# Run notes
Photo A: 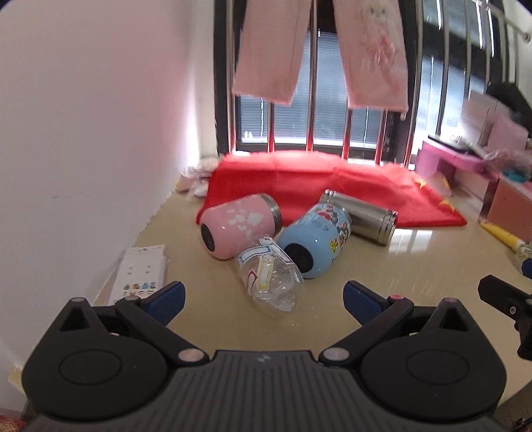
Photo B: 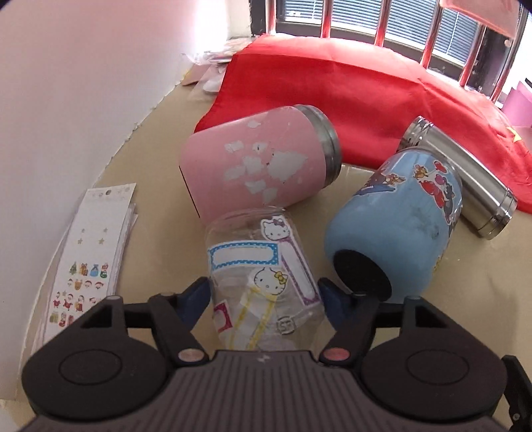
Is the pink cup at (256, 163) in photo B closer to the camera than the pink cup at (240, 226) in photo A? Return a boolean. true
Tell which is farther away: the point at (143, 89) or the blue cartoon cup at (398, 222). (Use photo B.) the point at (143, 89)
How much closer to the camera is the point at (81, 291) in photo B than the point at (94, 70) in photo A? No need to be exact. 7 centimeters
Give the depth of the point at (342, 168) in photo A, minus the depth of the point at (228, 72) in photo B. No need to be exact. 32 centimeters
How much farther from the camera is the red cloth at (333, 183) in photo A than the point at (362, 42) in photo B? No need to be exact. 17 centimeters
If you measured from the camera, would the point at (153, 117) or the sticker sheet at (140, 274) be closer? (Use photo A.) the sticker sheet at (140, 274)
